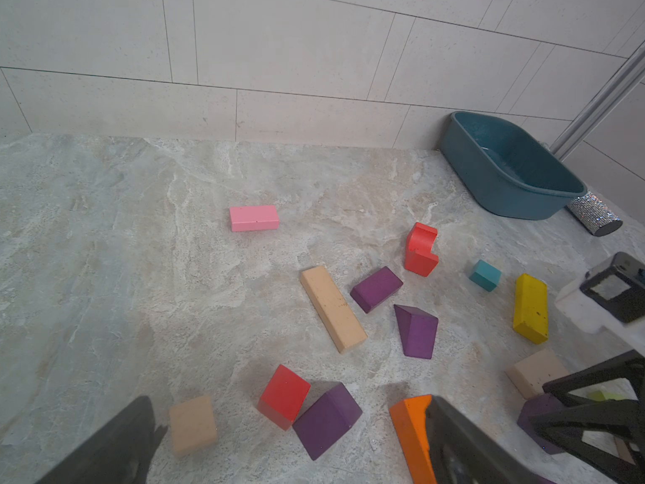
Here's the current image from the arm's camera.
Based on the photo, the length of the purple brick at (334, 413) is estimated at 5 centimeters.
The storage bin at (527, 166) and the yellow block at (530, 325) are 39 centimeters apart.
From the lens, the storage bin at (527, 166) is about 56 centimeters away.
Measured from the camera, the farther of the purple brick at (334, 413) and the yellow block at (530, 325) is the yellow block.
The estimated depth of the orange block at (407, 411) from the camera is 23 centimeters.
